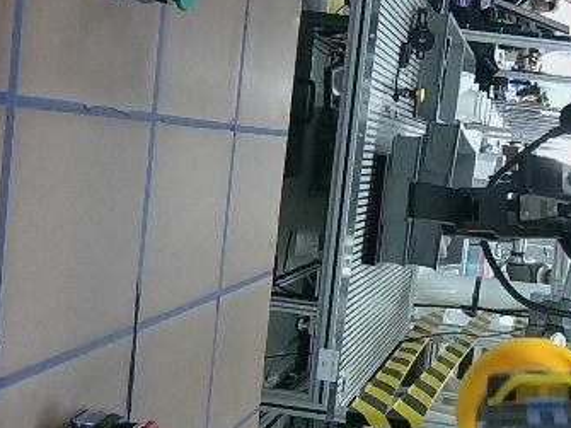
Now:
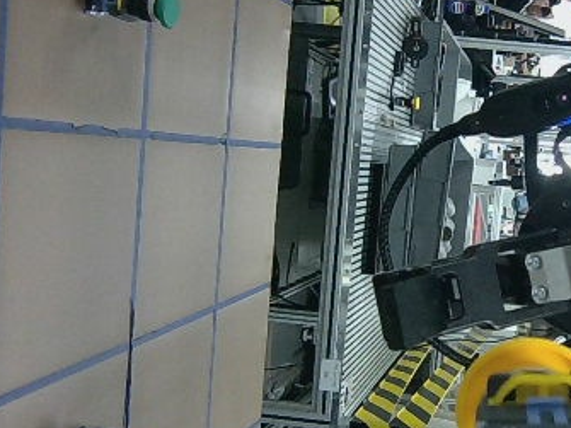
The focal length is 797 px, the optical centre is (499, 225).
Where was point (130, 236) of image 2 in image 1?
[138, 219]
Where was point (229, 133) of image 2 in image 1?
[237, 119]
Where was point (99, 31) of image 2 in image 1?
[113, 12]
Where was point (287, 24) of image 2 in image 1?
[297, 11]
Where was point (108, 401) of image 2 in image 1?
[112, 385]
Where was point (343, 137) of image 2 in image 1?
[347, 126]
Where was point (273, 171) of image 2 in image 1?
[279, 158]
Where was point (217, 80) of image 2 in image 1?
[227, 65]
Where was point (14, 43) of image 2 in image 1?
[30, 21]
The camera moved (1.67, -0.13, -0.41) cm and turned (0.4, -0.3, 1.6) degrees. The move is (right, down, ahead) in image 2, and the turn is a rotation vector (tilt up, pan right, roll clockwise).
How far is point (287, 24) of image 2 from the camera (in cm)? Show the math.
Same point in image 1: (297, 11)
Lens distortion: small
Corrected for the turn = (297, 11) rotated by (-0.4, 0.3, -1.6) degrees = (296, 23)
Parallax in x = 296 - 287 = 9 px, too small to triangulate
Depth ~ 131.8 cm
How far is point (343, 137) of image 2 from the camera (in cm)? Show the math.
Same point in image 1: (347, 126)
Lens distortion: small
Corrected for the turn = (347, 126) rotated by (-0.4, 0.3, -1.6) degrees = (349, 136)
Parallax in x = 349 - 343 = 6 px, too small to triangulate
Depth ~ 199.5 cm
